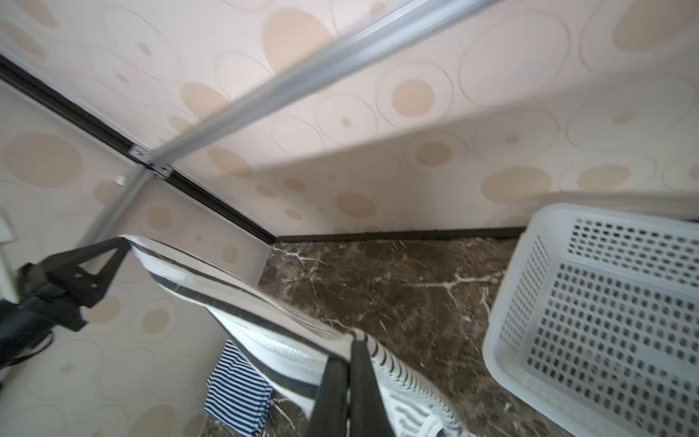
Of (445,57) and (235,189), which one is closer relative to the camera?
(445,57)

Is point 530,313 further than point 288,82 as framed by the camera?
Yes

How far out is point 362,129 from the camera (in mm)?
402

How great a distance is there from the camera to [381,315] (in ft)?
1.80

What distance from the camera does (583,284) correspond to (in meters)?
0.40

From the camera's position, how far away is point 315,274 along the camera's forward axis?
0.71 meters

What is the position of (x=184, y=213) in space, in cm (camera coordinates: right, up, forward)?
(-47.2, 0.8, 70.3)

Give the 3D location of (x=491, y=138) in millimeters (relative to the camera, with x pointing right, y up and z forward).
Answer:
(209, 107, 358)

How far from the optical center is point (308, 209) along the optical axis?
686 millimetres

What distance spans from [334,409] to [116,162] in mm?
767

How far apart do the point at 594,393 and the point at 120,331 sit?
91.2cm

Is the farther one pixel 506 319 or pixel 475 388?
pixel 475 388

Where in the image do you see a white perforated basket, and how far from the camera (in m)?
(604,313), 0.365 m

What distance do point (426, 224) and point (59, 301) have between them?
618 mm

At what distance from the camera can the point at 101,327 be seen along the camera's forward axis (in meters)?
0.55

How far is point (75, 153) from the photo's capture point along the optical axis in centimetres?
52.3

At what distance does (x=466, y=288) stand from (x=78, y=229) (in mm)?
818

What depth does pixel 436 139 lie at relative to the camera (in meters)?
0.38
